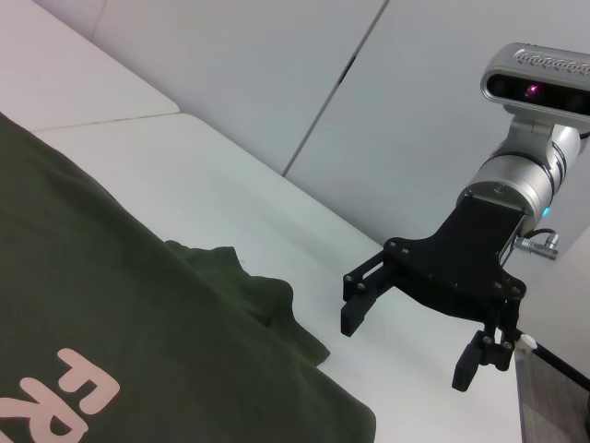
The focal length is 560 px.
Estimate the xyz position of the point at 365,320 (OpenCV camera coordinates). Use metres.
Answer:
(0.081, 0.101, 0.595)

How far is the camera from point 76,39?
83.0 cm

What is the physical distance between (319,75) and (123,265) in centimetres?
42.4

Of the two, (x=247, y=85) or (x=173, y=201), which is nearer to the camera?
(x=173, y=201)

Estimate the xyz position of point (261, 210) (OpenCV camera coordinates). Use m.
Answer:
(-0.033, -0.017, 0.683)

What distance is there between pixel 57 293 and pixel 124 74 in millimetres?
511

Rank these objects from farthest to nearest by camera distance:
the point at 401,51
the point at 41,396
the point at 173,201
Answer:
the point at 401,51
the point at 173,201
the point at 41,396

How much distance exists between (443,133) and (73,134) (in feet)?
1.455

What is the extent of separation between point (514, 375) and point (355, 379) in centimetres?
27.9

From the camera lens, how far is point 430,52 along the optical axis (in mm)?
700

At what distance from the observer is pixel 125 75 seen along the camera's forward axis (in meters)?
0.821

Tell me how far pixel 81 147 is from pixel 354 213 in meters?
0.381

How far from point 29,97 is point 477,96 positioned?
1.699 feet

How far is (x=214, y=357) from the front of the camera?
416 mm

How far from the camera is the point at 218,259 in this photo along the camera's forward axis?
527mm

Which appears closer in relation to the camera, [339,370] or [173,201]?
[339,370]

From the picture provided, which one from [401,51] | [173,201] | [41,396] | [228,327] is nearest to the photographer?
[41,396]

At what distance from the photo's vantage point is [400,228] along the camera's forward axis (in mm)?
781

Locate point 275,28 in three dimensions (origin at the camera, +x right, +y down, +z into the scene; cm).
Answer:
(-1.8, -26.6, 76.1)

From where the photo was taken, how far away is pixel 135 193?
0.563 m

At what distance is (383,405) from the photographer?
0.486 meters

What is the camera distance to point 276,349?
0.451 meters

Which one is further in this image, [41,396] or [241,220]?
[241,220]
